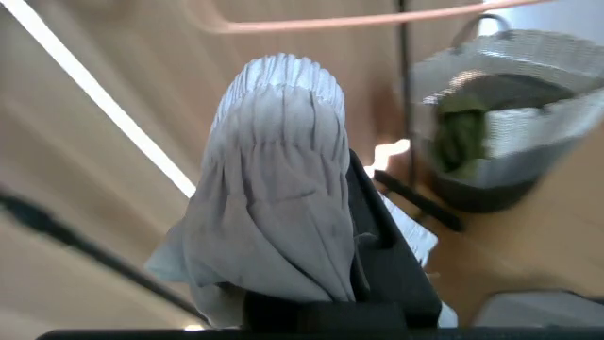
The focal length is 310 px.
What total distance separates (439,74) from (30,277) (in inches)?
44.50

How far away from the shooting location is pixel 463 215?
41.12 inches

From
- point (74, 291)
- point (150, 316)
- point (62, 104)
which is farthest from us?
point (150, 316)

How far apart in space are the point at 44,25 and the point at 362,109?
2.551 feet

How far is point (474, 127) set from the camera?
0.704 meters

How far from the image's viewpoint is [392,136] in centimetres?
118.9

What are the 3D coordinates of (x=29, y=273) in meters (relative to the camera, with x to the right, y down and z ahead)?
(-0.519, 0.200, 0.587)

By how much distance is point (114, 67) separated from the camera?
0.492 meters

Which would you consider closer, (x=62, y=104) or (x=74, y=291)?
(x=62, y=104)

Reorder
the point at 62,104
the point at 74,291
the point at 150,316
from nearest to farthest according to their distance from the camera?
the point at 62,104, the point at 74,291, the point at 150,316

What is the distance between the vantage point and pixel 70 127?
0.498 m

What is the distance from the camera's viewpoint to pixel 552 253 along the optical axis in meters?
0.893

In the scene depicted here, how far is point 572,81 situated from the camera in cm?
83.3

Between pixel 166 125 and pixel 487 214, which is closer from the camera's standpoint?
pixel 166 125

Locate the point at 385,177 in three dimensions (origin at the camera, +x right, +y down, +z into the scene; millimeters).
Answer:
(327, 26, 1144)

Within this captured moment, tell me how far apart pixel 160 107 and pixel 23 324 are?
0.536 metres

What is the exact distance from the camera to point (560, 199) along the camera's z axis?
984 millimetres

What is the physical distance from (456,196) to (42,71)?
1091 millimetres

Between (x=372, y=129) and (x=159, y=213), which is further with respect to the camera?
(x=372, y=129)

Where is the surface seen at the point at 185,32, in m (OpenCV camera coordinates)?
(-0.197, -0.240, 0.532)

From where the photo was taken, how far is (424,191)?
1170 mm

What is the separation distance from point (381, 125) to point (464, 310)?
24.92 inches

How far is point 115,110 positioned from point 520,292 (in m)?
0.915
